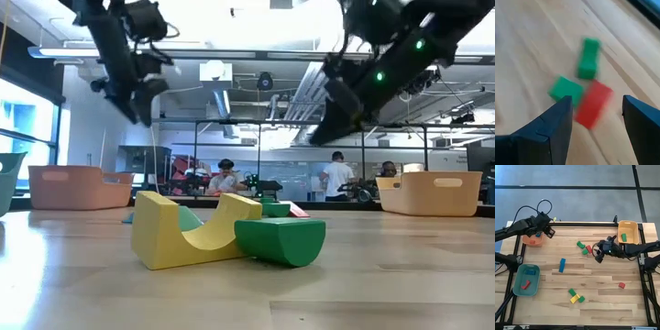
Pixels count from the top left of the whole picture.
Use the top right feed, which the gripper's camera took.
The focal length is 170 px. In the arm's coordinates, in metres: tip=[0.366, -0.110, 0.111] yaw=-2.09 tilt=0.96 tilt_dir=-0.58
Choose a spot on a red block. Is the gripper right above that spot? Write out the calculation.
Red block: pixel (593, 103)
Where the gripper would land: (583, 142)
Error right in the picture: about 0.011 m
Error up in the picture: about 0.045 m
Picture right, in the arm's axes = (cos(yaw), sin(yaw)) = (cos(-2.09), sin(-2.09)) = (-0.496, -0.868)
Picture up, in the arm's axes = (-sin(yaw), cos(yaw)) = (0.868, -0.496)
Move = error right * picture right + error up * picture up = 0.011 * (-0.496, -0.868) + 0.045 * (0.868, -0.496) = (0.034, -0.032) m
Target = tip + move = (0.366, -0.110) + (0.034, -0.032) = (0.400, -0.142) m
Length of the move = sqrt(0.034^2 + (-0.032)^2) = 0.047 m
Lined up (within 0.02 m)? 0.047 >= 0.02, so no
